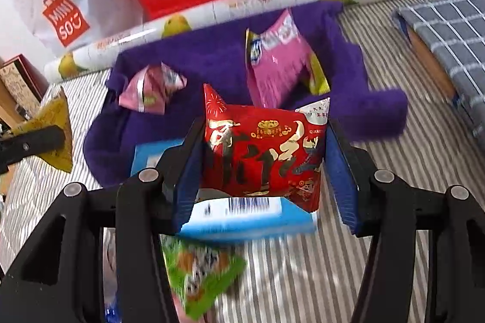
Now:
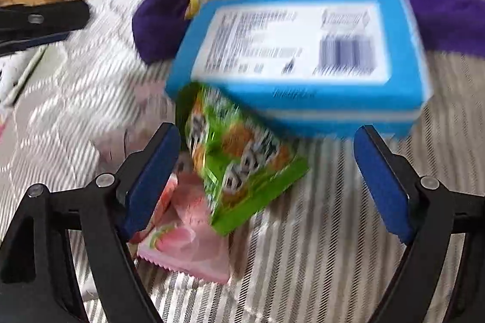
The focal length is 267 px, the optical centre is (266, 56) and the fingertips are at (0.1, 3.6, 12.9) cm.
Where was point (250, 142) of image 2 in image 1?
[195, 260]
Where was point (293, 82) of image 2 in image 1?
[213, 222]
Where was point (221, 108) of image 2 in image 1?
[169, 243]
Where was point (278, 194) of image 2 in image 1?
[228, 285]
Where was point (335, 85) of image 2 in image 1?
[242, 221]
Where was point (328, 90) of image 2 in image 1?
[237, 226]
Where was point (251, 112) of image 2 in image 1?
[191, 240]
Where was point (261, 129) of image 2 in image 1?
[200, 249]
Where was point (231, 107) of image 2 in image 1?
[175, 242]
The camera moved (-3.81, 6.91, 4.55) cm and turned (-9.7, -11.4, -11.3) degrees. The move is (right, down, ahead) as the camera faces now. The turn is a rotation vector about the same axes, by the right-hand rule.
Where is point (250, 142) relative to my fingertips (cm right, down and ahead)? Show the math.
Match in image 1: (195, 260)
Lens distortion: too large to triangulate
Depth by eye ≈ 13.8 cm
Right of the camera ≈ -0.9 cm
Down from the camera ≈ 4.6 cm
Offset = (right, down, depth) − fingertips = (-0.9, 4.6, 13.8) − (0.1, 3.6, 12.9) = (-1.0, 1.0, 0.9) cm
If I closed now, would that point be between the fingertips? maybe
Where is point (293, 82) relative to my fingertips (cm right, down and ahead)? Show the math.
Match in image 1: (213, 222)
Lens distortion: too large to triangulate
Depth by eye ≈ 14.0 cm
Right of the camera = (x − centre x) × depth ÷ focal length = (293 − 266) × 14.0 ÷ 267 = 1.4 cm
Down from the camera = (y − centre y) × depth ÷ focal length = (82 − 56) × 14.0 ÷ 267 = 1.4 cm
Offset = (right, down, depth) − fingertips = (1.4, 1.4, 14.0) − (0.1, 3.6, 12.9) = (1.3, -2.2, 1.1) cm
If I closed now, would that point be between the fingertips? no
